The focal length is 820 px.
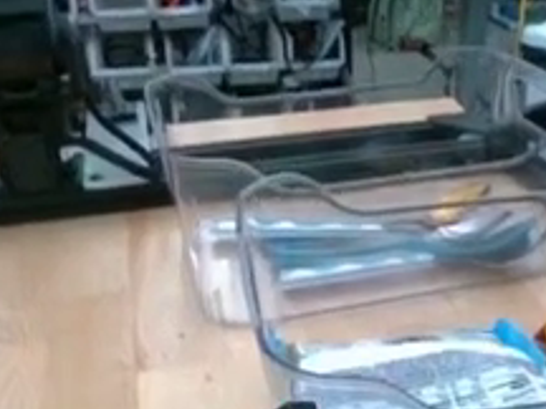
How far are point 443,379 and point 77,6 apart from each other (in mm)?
2019

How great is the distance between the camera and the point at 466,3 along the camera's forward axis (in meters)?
2.53

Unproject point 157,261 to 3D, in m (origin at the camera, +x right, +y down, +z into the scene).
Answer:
(-0.075, 0.039, 0.554)

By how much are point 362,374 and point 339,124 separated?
1.386ft

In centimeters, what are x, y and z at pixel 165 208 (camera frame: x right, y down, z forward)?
(-7.9, 0.4, 63.0)

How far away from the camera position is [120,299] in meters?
0.51

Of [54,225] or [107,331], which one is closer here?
[107,331]

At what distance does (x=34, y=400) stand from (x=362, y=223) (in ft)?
0.77

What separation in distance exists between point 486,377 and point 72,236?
35.1cm

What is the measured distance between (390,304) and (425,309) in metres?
0.02

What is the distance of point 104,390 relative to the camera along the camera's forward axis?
1.398 ft

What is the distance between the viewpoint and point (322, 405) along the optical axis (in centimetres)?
32.4

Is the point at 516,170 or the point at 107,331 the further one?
the point at 516,170

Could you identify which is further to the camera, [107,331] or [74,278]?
[74,278]

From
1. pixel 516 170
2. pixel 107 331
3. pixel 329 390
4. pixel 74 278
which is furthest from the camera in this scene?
pixel 516 170

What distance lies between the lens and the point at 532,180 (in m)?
0.56

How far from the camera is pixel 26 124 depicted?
1.972ft

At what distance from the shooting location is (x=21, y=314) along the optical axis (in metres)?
0.50

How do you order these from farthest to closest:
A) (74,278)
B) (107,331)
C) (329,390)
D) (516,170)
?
1. (516,170)
2. (74,278)
3. (107,331)
4. (329,390)

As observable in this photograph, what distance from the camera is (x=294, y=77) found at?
223.1cm

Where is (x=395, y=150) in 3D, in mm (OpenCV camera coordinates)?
(101, -43, 665)

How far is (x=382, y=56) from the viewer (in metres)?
3.57

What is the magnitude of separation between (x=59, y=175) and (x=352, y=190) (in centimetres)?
21.8
